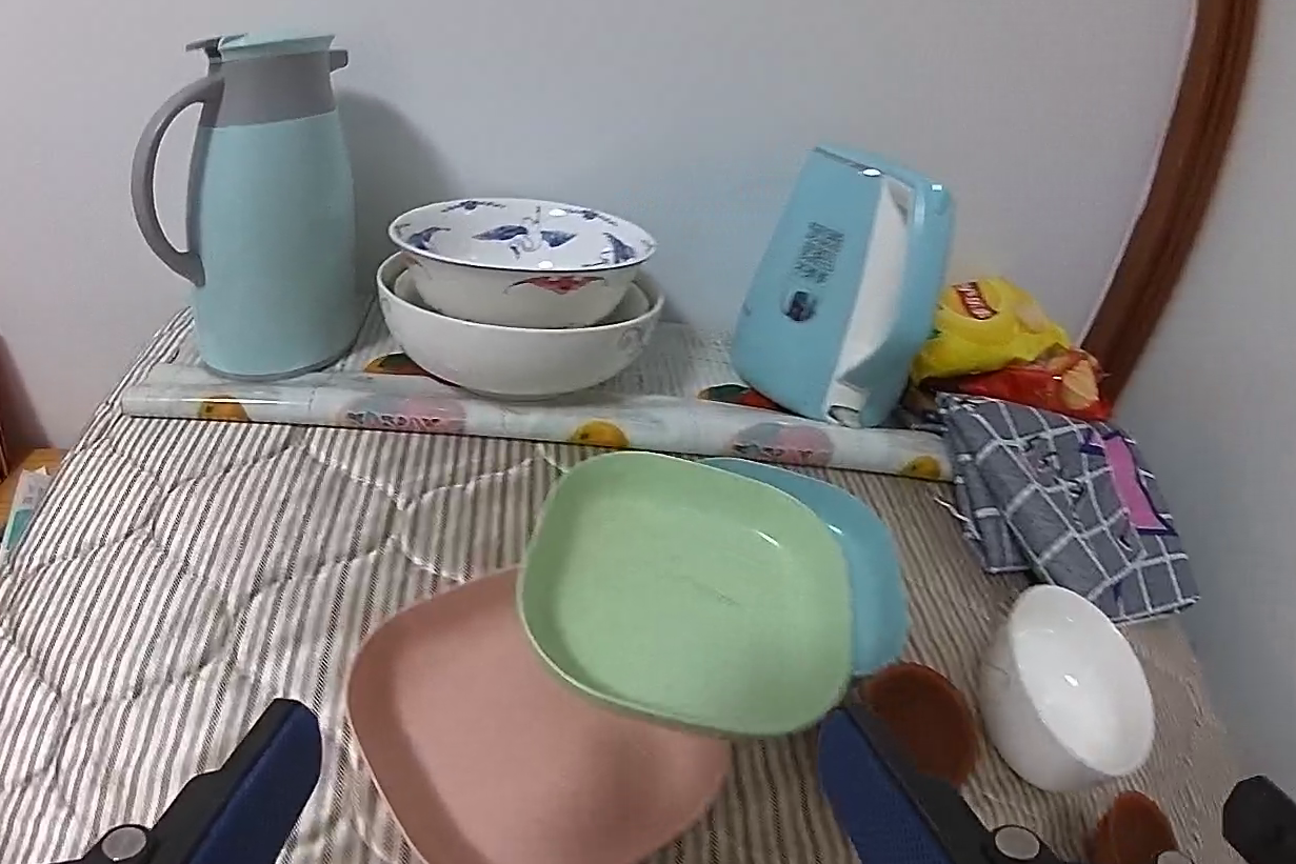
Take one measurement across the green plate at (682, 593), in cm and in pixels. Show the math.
True size ≈ 14.5 cm
Edges: (528, 550), (850, 638)
Apparent size = √((850 - 528)² + (638 - 550)²) = 334 px
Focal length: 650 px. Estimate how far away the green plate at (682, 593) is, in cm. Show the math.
Distance = focal length · true size / apparent size = 650 · 14.5 / 334 = 28.2 cm
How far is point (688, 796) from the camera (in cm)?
24.3
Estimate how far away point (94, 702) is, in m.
0.241
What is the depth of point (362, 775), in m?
0.250
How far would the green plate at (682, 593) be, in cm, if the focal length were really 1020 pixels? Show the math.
Distance = focal length · true size / apparent size = 1020 · 14.5 / 334 = 44.3 cm
